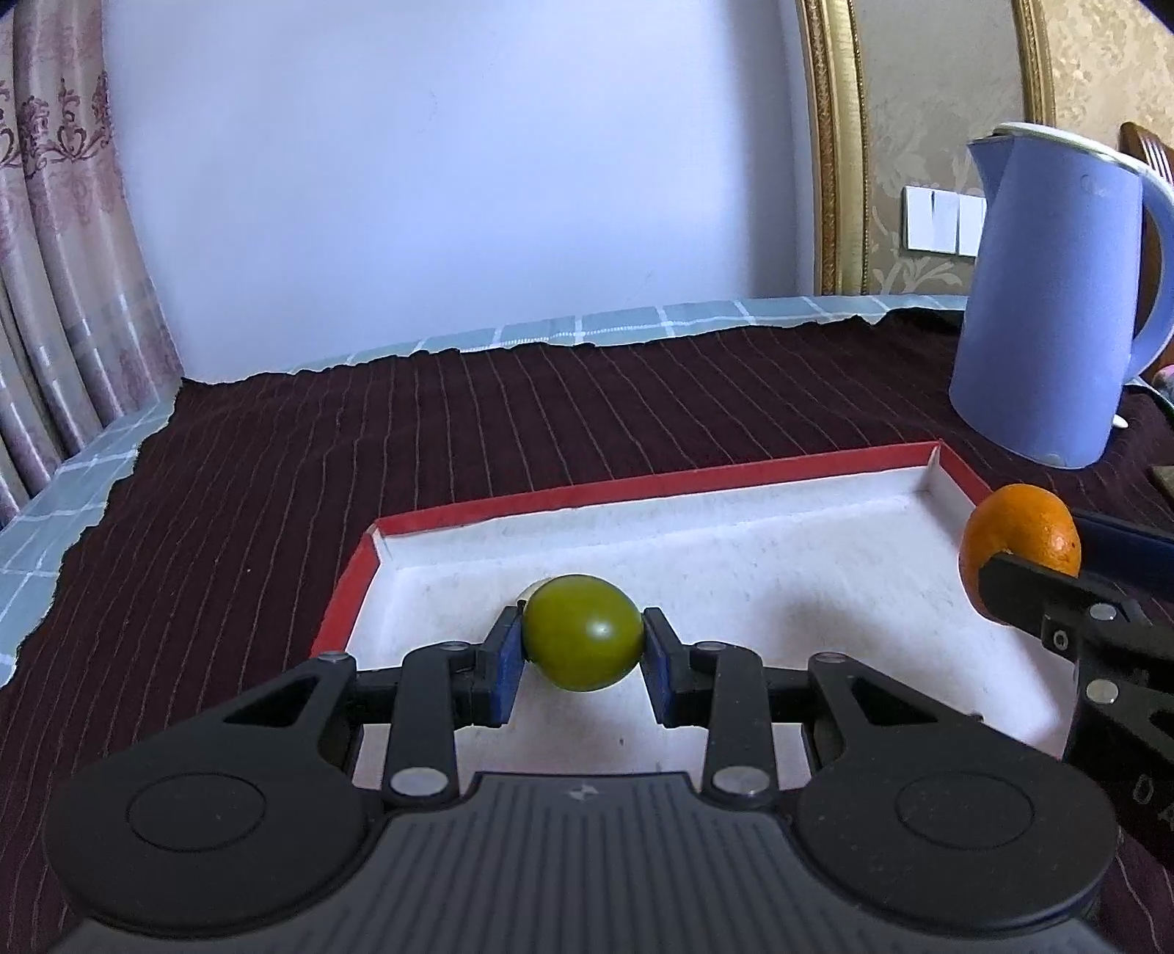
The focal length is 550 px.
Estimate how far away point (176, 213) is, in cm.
72.9
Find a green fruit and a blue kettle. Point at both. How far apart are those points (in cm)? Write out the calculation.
Green fruit: at (580, 627), depth ~ 12.9 cm
Blue kettle: at (1041, 349), depth ~ 25.7 cm
Offset in the image plane ~ 32.7 cm
Depth offset = 25.7 - 12.9 = 12.8 cm
Straight-line distance = sqrt(offset in the image plane**2 + depth offset**2) = sqrt(32.7**2 + 12.8**2) = 35.1 cm
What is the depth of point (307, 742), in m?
0.06
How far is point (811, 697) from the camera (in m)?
0.09
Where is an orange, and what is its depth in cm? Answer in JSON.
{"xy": [1025, 521], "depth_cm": 11.5}
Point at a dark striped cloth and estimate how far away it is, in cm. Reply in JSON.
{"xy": [202, 584], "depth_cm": 28.7}
